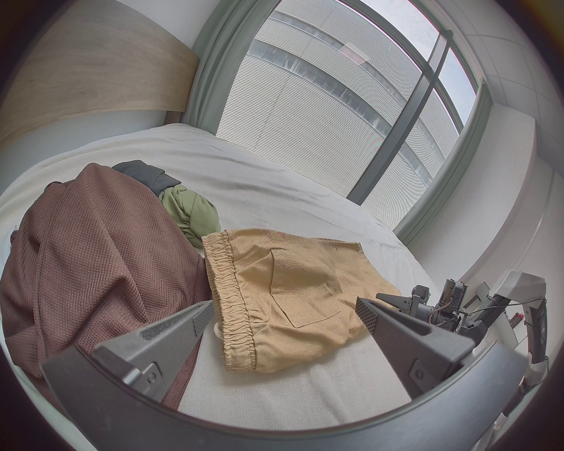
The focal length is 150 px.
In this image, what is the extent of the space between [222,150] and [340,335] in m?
0.816

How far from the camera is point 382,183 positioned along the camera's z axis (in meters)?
1.245

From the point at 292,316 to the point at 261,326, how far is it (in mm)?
48

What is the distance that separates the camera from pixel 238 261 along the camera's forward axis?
18.3 cm

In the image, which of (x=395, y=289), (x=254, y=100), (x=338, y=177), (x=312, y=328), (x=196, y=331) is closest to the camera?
(x=196, y=331)

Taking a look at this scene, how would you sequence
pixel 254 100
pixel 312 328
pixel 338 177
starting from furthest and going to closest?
pixel 338 177 → pixel 254 100 → pixel 312 328

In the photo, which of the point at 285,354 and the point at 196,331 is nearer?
the point at 196,331

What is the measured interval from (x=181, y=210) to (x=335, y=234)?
17.97 inches

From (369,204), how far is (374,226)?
0.498 meters

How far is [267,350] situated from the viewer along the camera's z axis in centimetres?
12.4

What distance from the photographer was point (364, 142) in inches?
43.93

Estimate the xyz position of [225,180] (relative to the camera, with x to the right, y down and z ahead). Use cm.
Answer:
(-16.5, -13.6, 41.9)

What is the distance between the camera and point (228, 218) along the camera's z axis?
12.18 inches

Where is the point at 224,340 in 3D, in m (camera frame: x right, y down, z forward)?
(-0.053, 0.106, 0.116)

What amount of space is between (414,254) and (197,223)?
6.961 ft

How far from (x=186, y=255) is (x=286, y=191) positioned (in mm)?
470

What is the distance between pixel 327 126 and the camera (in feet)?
3.342

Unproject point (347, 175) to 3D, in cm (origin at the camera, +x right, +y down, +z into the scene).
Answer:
(59.9, -46.6, 128.3)

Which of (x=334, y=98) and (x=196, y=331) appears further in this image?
(x=334, y=98)

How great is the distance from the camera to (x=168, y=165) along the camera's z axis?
338 millimetres

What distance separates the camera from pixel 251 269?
7.31 inches

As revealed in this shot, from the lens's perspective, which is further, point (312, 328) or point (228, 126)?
point (228, 126)

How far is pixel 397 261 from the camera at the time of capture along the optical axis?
24.89 inches
